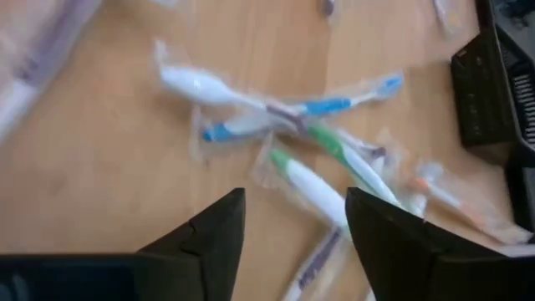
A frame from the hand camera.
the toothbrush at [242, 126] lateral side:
Left.
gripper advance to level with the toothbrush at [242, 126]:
2.0 inches.
